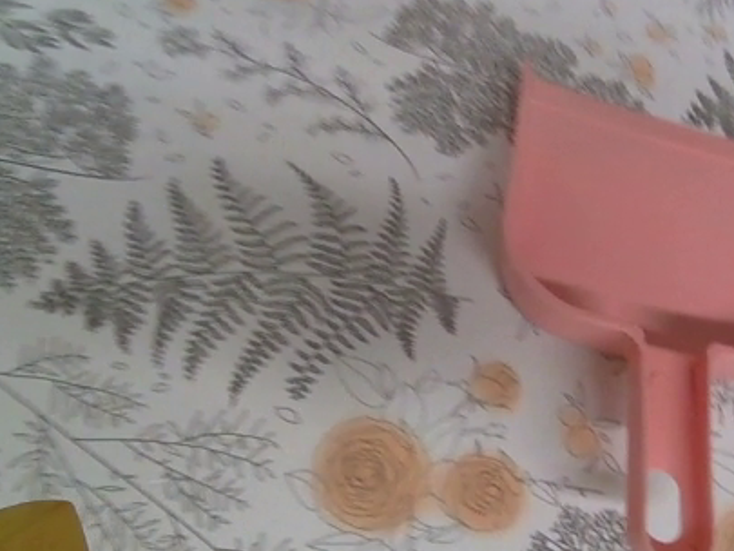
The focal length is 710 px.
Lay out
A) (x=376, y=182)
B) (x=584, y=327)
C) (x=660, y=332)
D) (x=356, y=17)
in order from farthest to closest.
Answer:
(x=356, y=17) > (x=376, y=182) > (x=660, y=332) > (x=584, y=327)

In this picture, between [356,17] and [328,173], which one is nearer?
[328,173]

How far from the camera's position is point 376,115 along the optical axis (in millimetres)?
310

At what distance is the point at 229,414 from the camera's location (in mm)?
258

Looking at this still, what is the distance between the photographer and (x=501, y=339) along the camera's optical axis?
0.900ft

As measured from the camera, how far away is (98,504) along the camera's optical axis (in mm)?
244

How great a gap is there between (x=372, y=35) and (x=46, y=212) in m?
0.16

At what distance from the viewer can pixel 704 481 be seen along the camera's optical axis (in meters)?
0.22

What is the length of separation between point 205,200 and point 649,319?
0.607 feet

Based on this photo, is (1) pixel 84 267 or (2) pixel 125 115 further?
(2) pixel 125 115

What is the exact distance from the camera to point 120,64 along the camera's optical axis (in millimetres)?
312

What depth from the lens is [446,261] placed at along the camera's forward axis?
0.937ft

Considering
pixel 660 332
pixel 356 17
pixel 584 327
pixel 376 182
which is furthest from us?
pixel 356 17

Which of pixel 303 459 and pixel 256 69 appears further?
pixel 256 69

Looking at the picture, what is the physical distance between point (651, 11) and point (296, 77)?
0.18 m

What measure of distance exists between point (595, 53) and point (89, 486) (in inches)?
11.20

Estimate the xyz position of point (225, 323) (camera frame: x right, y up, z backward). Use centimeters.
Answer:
(-5.3, -1.8, -27.1)

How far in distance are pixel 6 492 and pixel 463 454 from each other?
156 mm

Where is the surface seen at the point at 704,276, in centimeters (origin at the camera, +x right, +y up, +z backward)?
(14.2, 0.0, -28.6)

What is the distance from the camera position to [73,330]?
0.27 m

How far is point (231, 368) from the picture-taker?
0.26 metres

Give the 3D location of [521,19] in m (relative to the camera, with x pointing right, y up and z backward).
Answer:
(0.075, 0.125, -0.337)

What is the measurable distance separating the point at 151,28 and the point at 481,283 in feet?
0.61
